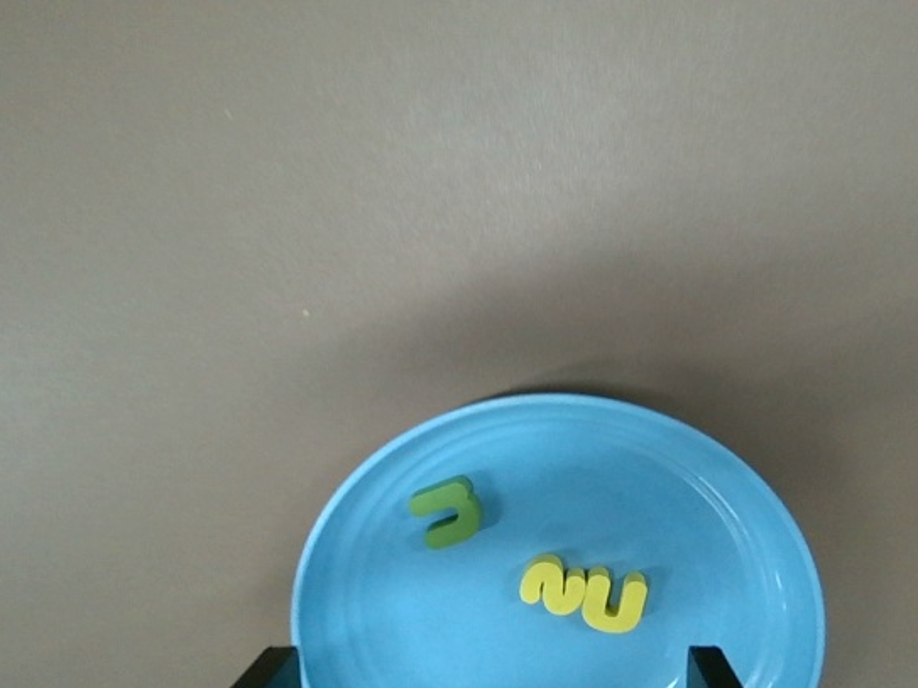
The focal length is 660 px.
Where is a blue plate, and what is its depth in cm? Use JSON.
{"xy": [398, 660], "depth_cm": 26.3}
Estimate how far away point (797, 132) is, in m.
0.21
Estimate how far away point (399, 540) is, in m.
0.25
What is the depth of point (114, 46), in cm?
21.4
